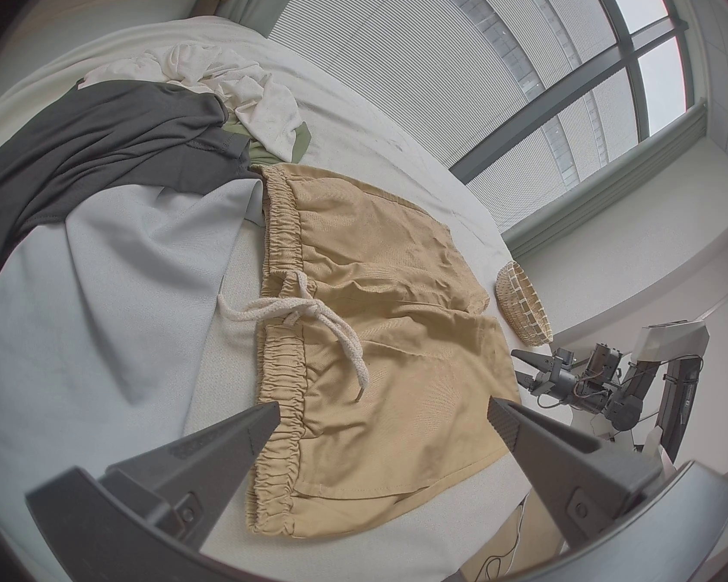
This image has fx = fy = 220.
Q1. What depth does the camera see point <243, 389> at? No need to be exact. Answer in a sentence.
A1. The distance between the lens and point <243, 389> is 5 inches.

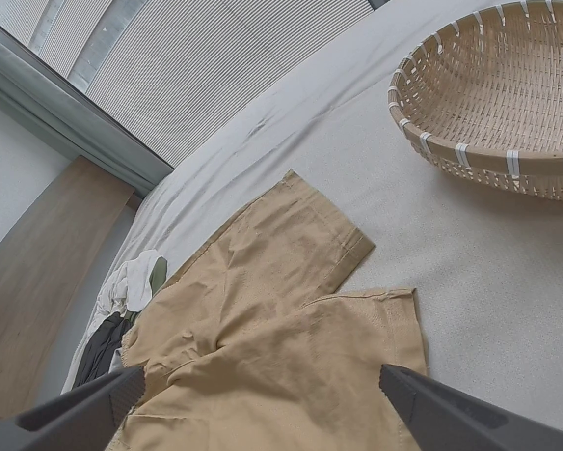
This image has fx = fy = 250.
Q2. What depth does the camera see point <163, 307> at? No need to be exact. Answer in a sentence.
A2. The distance between the lens and point <163, 307> is 15 inches.

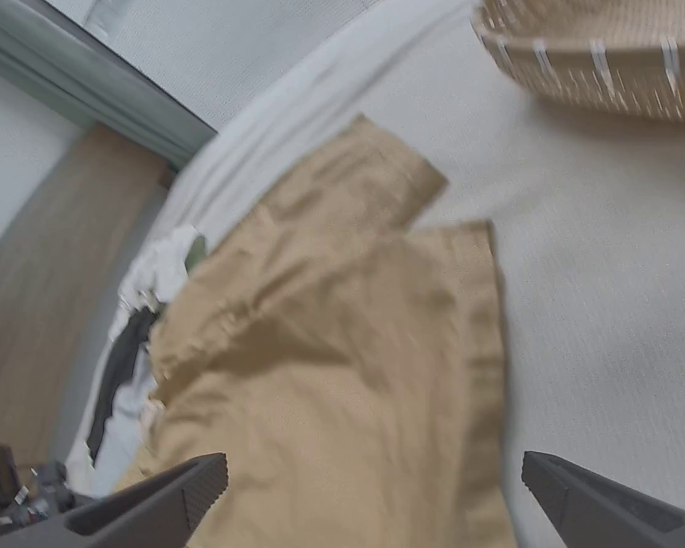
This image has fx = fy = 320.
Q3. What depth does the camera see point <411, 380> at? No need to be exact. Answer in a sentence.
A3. The distance between the lens and point <411, 380> is 7 inches.

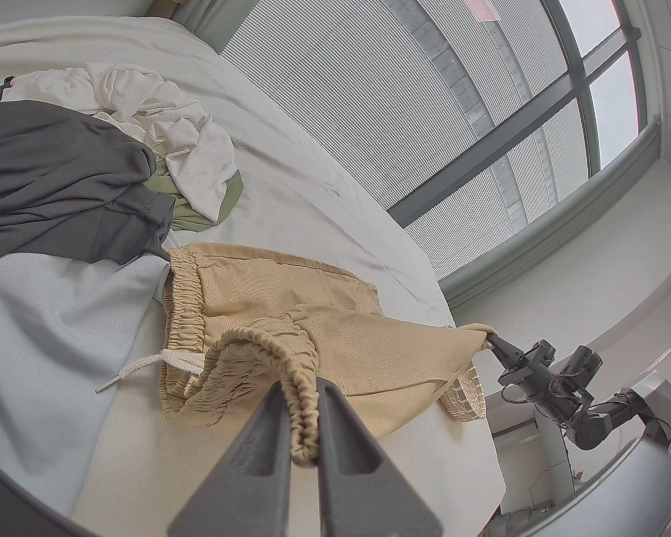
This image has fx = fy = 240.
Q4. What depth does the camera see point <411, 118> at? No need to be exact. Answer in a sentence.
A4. The distance between the lens and point <411, 118> is 46 inches.

